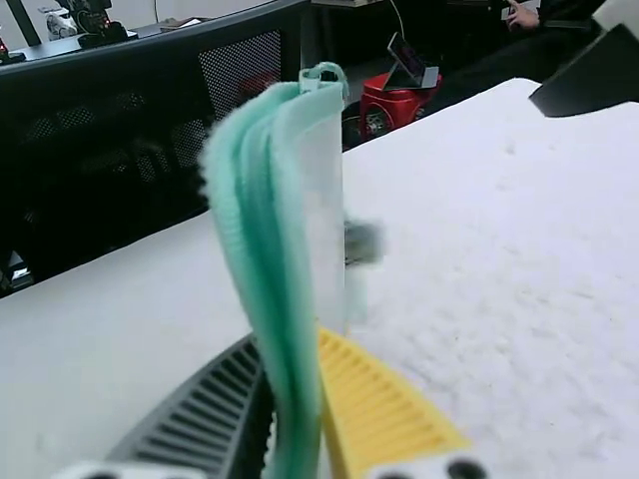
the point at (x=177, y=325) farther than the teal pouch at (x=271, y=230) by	27 centimetres
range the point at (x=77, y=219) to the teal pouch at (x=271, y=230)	59 centimetres
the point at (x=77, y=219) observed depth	60 centimetres
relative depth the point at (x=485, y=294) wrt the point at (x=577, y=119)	-22 centimetres
